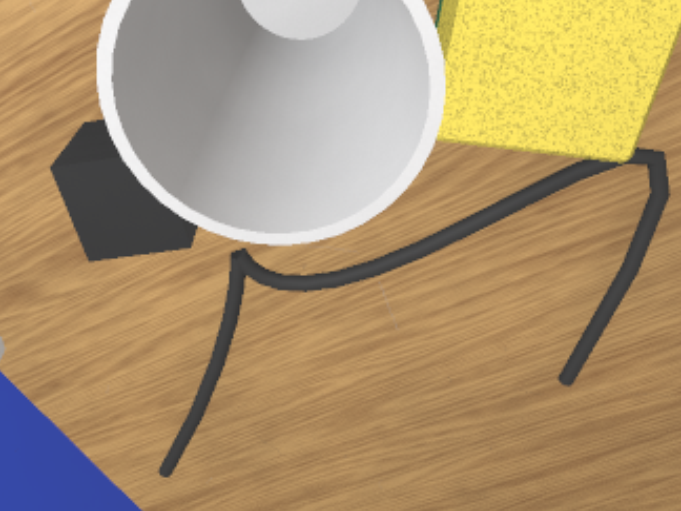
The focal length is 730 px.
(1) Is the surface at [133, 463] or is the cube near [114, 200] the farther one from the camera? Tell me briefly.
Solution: That's the surface at [133, 463].
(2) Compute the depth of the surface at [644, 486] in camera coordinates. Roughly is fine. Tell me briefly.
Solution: Close to 374mm.
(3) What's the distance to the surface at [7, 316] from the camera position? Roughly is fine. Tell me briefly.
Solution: Depth: 315mm.
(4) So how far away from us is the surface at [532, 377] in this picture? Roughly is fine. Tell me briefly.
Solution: 333mm.
